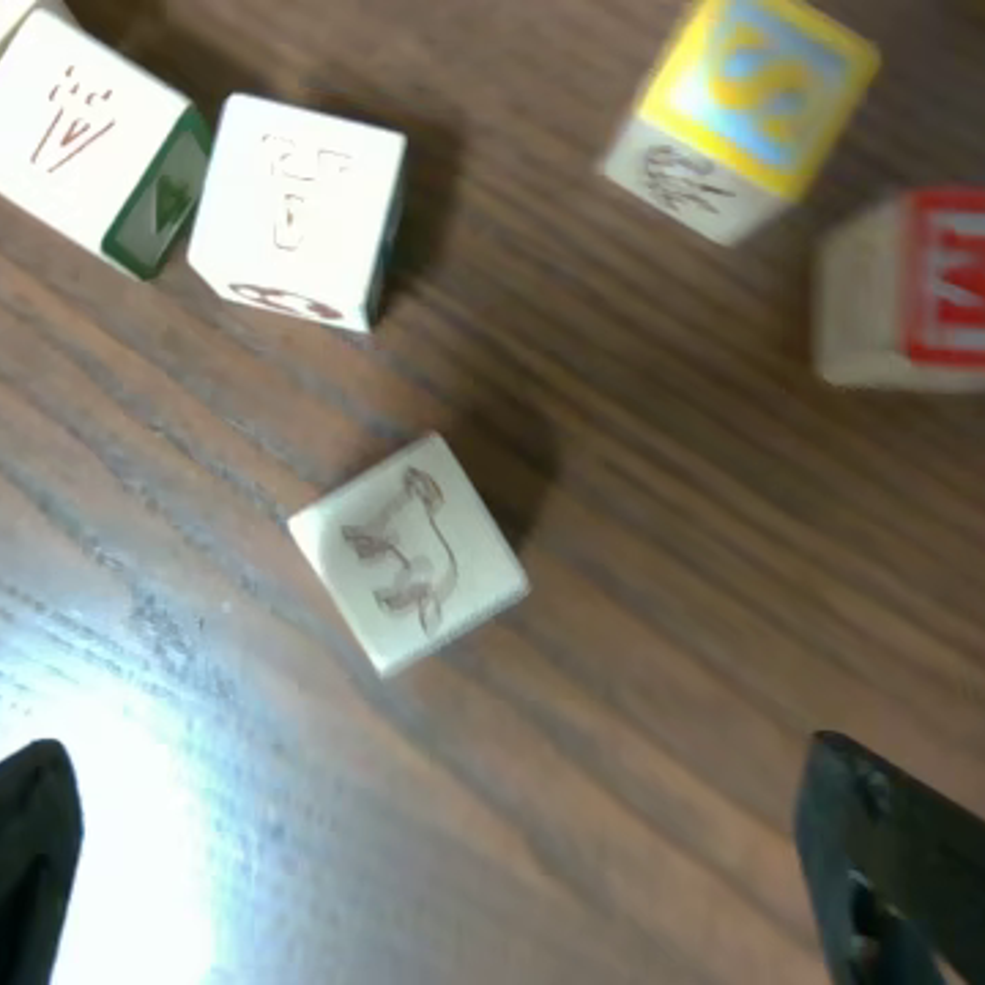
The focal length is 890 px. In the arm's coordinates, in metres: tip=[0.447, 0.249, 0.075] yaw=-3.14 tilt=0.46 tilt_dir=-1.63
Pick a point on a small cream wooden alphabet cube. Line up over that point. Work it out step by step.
Small cream wooden alphabet cube: pixel (80, 138)
Spot straight below the gripper: (410, 678)
Error right in the image ≈ -0.055 m
Error up in the image ≈ 0.093 m
Image right, in the arm's axes = (cos(yaw), sin(yaw)) = (cos(-3.14), sin(-3.14)) = (-1.000, -0.002)
Image up, in the arm's axes = (-sin(yaw), cos(yaw)) = (0.002, -1.000)
Move = error right · image right + error up · image up = -0.055 · (-1.000, -0.002) + 0.093 · (0.002, -1.000) = (0.055, -0.093) m
New position = tip + move = (0.447, 0.249) + (0.055, -0.093) = (0.502, 0.156) m
Length of the move = √(0.055² + (-0.093)²) = 0.108 m
Already lined up (within 0.02 m)? 0.108 ≥ 0.02, so no
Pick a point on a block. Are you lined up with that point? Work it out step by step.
Block: pixel (403, 543)
Spot straight below the gripper: (410, 678)
Error right in the image ≈ -0.002 m
Error up in the image ≈ 0.028 m
Image right, in the arm's axes = (cos(yaw), sin(yaw)) = (cos(-3.14), sin(-3.14)) = (-1.000, -0.002)
Image up, in the arm's axes = (-sin(yaw), cos(yaw)) = (0.002, -1.000)
Move = error right · image right + error up · image up = -0.002 · (-1.000, -0.002) + 0.028 · (0.002, -1.000) = (0.002, -0.028) m
New position = tip + move = (0.447, 0.249) + (0.002, -0.028) = (0.449, 0.221) m
Length of the move = √(0.002² + (-0.028)²) = 0.028 m
Lined up (within 0.02 m)? 0.028 ≥ 0.02, so no
